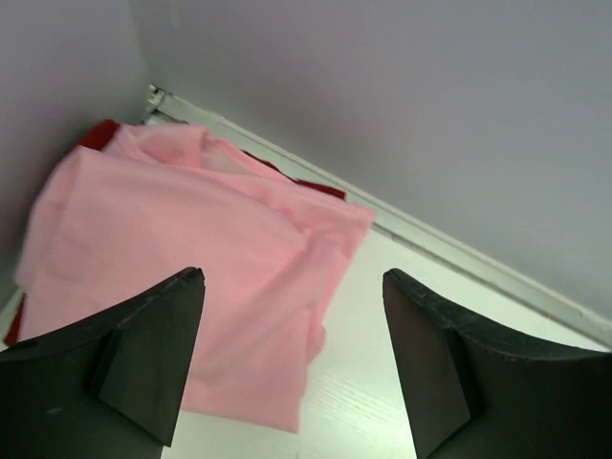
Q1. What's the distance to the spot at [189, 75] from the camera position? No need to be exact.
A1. 15 inches

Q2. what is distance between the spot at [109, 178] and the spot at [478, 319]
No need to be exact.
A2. 10 inches

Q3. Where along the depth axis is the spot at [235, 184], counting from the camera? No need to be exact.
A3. 13 inches

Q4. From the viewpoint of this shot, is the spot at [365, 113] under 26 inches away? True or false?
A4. true

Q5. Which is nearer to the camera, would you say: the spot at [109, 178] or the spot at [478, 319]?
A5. the spot at [478, 319]

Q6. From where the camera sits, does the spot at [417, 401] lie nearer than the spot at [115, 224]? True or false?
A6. true

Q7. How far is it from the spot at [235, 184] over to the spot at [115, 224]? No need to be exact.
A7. 4 inches

